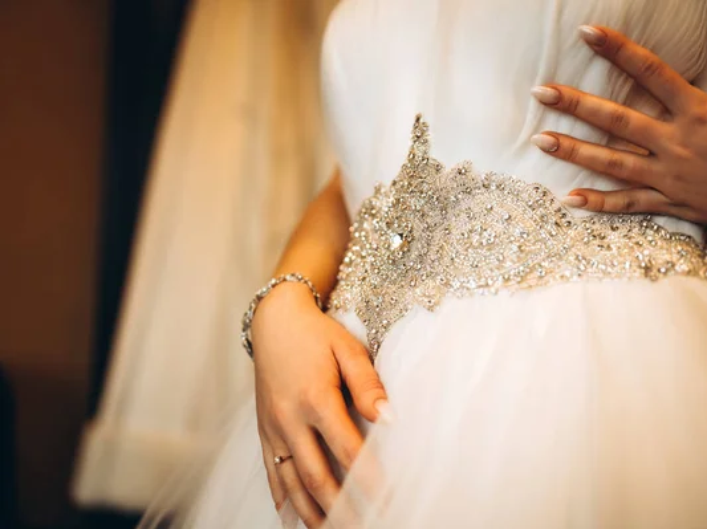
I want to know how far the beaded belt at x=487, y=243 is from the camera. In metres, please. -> around 0.538 metres
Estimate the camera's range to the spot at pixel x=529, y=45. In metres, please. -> around 0.543 metres
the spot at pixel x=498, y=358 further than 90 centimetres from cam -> no
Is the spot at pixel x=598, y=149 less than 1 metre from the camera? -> yes
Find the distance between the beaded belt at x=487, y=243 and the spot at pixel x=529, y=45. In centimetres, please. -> around 13.4 centimetres
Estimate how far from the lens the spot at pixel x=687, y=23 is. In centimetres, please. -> around 54.9 centimetres
